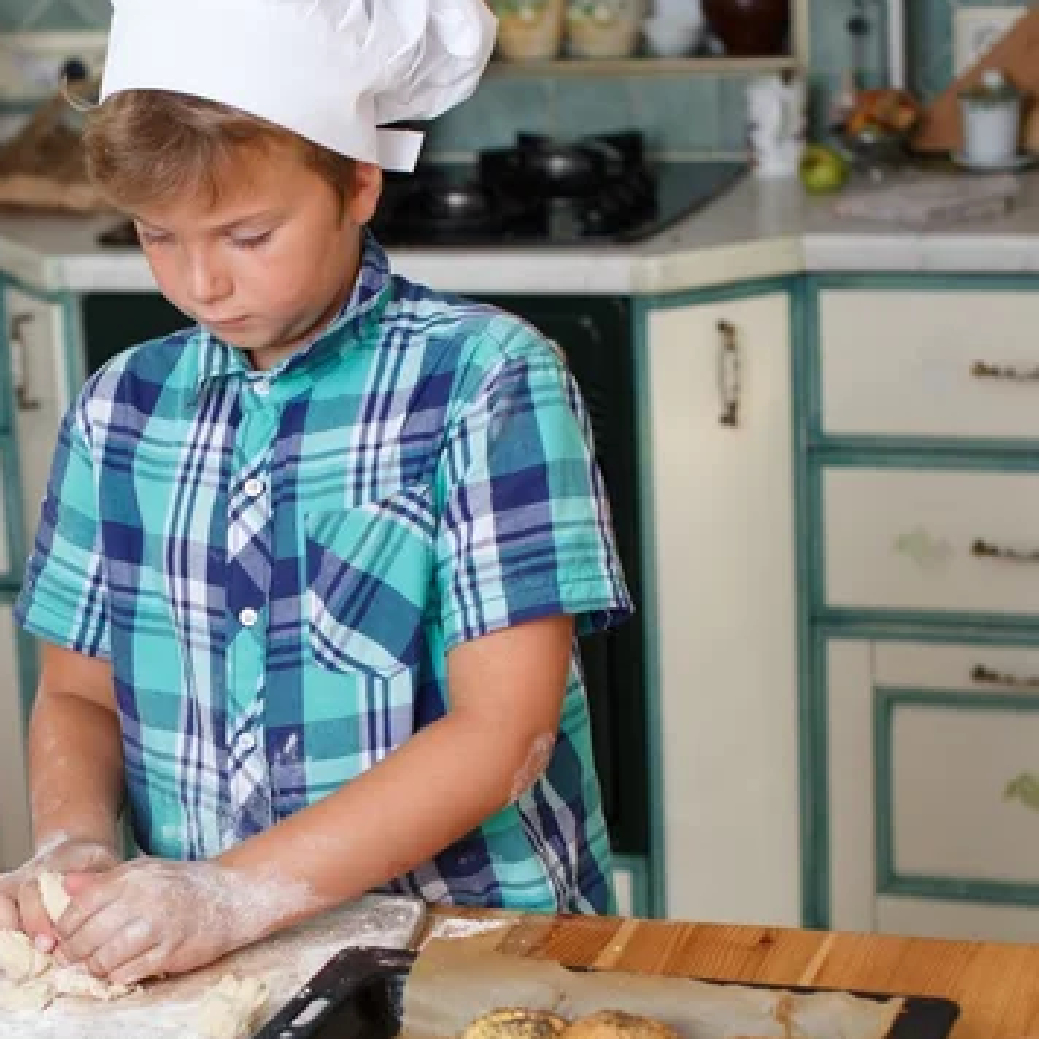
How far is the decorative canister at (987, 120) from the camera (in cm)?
304.3
